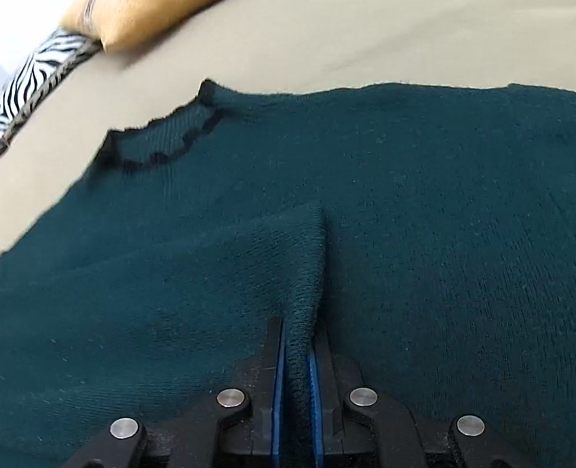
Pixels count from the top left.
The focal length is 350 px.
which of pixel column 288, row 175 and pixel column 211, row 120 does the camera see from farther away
The farther one is pixel column 211, row 120.

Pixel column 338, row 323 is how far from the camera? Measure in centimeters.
About 10.9 cm from the camera.

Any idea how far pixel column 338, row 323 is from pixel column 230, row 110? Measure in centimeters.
Just about 13.7 cm.

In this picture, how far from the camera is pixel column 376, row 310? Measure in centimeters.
Estimated at 10.6 cm.

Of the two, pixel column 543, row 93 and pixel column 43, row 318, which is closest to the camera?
The closer one is pixel column 543, row 93.

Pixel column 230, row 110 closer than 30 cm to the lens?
yes

